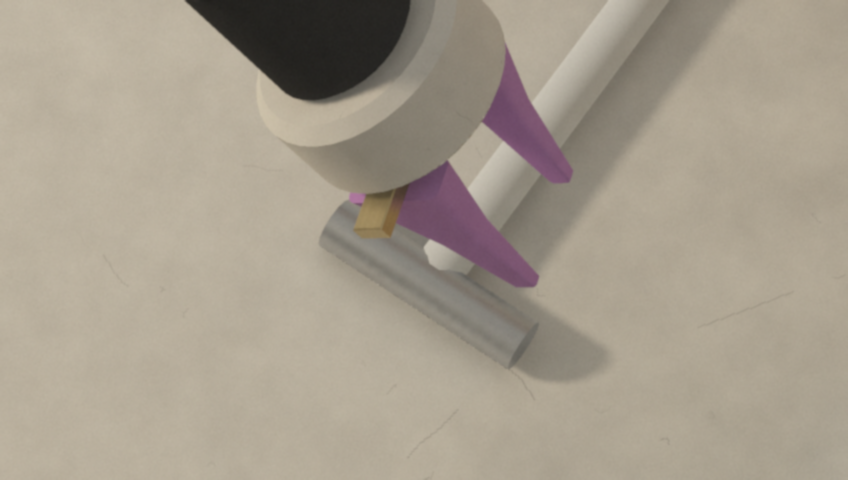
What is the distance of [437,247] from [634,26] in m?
0.154

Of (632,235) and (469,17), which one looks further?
(632,235)

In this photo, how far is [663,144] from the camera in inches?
48.81

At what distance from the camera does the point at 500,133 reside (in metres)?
0.836

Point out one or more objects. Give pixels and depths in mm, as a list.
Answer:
- hammer (498,196): 1202 mm

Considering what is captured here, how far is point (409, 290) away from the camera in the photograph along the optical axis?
3.897 feet

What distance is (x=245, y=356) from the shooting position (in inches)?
47.16

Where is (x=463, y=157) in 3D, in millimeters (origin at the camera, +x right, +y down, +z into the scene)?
(20, -41, 1237)

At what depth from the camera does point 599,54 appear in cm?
123.0

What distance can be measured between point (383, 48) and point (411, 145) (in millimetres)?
31

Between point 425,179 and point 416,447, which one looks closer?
point 425,179

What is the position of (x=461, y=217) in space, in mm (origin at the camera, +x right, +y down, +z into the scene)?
(12, -7, 790)

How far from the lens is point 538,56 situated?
125.7 centimetres

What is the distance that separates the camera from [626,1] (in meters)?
1.240

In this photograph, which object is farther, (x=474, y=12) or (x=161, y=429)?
(x=161, y=429)

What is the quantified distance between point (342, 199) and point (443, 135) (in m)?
0.473

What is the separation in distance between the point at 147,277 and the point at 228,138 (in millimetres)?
83

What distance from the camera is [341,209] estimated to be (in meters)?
1.198
